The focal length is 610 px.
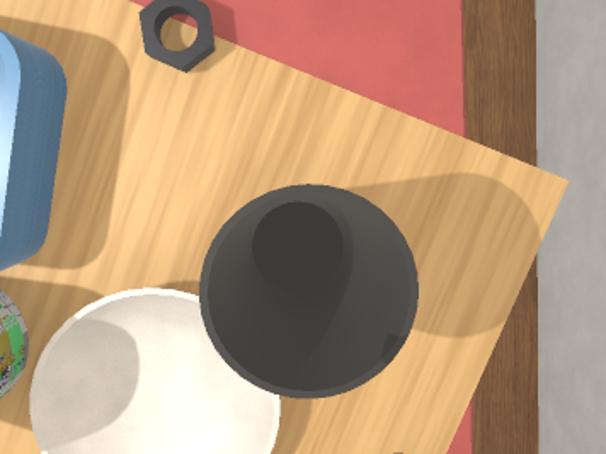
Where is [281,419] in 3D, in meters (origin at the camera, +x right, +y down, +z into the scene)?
(-0.012, 0.106, 0.333)

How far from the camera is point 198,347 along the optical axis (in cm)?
32.2

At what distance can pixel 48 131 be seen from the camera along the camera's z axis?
291 millimetres

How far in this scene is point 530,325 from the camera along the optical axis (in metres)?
1.081

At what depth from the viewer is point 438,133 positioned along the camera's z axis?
0.318m

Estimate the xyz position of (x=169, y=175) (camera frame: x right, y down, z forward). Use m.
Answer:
(-0.069, -0.026, 0.314)

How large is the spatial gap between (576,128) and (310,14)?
71.6 cm

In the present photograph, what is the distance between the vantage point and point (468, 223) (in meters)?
0.325

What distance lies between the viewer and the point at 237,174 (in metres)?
0.316

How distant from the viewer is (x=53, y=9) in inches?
11.88

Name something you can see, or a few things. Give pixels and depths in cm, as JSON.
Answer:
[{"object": "cup", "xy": [308, 291], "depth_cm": 31.9}, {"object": "bowl", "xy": [148, 410], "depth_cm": 32.5}, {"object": "nut", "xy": [171, 9], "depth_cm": 29.3}]

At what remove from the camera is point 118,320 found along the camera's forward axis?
0.310 metres
